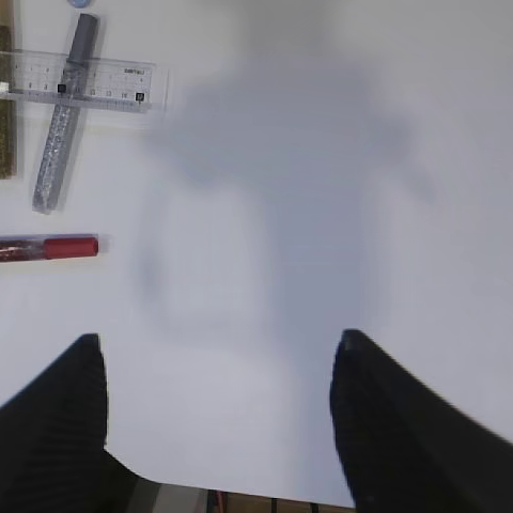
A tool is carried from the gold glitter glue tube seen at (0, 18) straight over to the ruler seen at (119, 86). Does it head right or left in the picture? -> Right
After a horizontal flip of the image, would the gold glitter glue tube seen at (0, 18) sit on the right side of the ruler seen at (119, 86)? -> Yes
